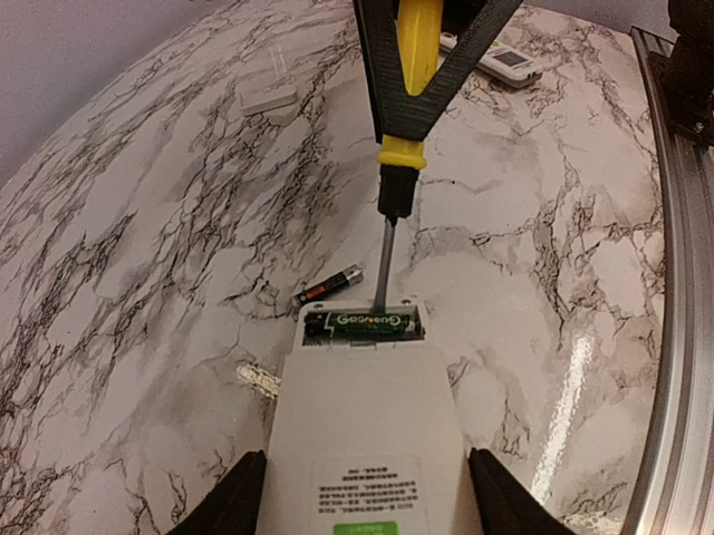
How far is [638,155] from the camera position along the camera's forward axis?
0.25 metres

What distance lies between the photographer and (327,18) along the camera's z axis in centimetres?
43.4

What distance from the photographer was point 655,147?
25.5cm

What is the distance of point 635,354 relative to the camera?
171mm

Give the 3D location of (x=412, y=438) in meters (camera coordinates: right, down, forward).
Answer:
(0.013, 0.043, 0.093)

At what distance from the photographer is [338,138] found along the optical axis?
0.928 ft

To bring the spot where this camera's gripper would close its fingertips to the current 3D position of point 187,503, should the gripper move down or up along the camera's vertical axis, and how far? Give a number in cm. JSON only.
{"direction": "down", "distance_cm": 6.4}

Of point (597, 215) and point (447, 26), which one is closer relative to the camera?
point (447, 26)

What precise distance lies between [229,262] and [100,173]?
217 mm

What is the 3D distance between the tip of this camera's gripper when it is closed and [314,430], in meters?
0.02

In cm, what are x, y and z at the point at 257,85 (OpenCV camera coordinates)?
(-11.1, -19.7, 34.7)

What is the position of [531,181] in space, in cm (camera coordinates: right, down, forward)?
(11.8, -6.6, 24.2)

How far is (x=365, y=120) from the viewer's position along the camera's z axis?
0.956ft

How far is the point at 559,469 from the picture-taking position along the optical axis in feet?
0.49

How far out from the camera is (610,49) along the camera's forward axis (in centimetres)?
35.7

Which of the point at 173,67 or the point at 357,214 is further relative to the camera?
the point at 173,67

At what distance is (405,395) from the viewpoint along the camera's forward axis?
10.5cm

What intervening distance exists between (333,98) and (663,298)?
30.6 centimetres

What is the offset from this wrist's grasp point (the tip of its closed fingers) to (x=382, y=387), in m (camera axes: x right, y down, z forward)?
(0.004, -0.020, 0.015)

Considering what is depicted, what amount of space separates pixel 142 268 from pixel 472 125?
10.76 inches

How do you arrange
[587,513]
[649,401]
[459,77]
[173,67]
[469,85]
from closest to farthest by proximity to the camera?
[459,77] < [587,513] < [649,401] < [469,85] < [173,67]

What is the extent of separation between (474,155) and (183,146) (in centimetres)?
25.2

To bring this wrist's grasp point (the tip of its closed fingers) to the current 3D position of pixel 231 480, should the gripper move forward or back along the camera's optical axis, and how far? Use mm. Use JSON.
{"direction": "back", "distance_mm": 18}

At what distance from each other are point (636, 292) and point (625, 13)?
52.7cm

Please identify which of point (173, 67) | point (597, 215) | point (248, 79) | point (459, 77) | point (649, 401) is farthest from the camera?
point (173, 67)

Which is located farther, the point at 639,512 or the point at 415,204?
the point at 415,204

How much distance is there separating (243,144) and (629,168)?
319 mm
